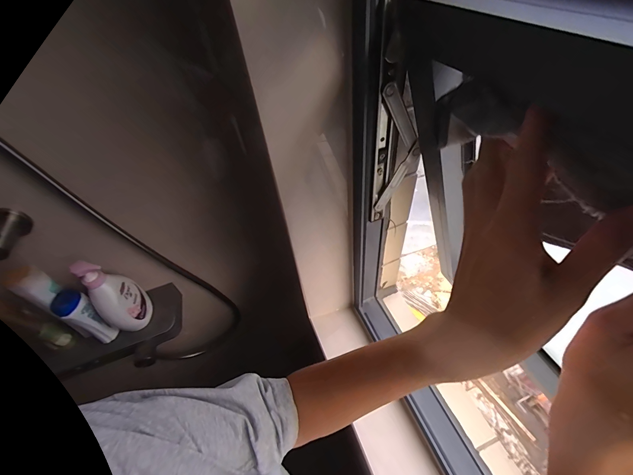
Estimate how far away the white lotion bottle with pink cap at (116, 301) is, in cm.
60.1
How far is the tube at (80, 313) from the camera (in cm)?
60.7
